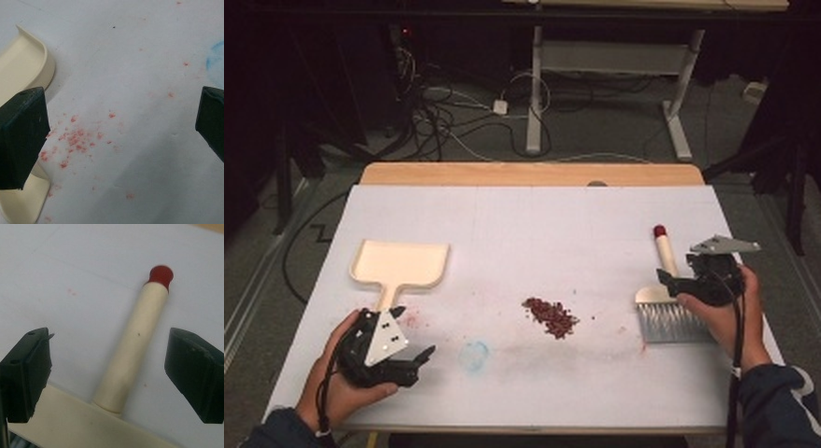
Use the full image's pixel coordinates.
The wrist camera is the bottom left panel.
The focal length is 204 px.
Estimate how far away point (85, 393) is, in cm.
14.2
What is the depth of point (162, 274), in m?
0.192
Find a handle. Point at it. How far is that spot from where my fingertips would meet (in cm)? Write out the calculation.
Where the fingertips would meet: pixel (108, 347), depth ~ 11.2 cm
Handle: pixel (133, 350), depth ~ 15.4 cm
Ahead = object depth - fingertip depth = 15.4 - 11.2 = 4.2 cm
Right of the fingertips ~ 2.2 cm
Down from the fingertips ~ 0.5 cm
Distance = sqrt(ahead**2 + right**2 + down**2) = sqrt(4.2**2 + 2.2**2 + 0.5**2) = 4.8 cm
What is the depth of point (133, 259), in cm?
22.3
